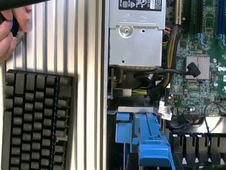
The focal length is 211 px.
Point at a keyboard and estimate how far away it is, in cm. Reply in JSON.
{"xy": [32, 131], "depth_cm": 39.6}
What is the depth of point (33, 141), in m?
0.397
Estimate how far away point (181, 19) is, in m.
0.387
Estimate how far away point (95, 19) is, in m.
0.411
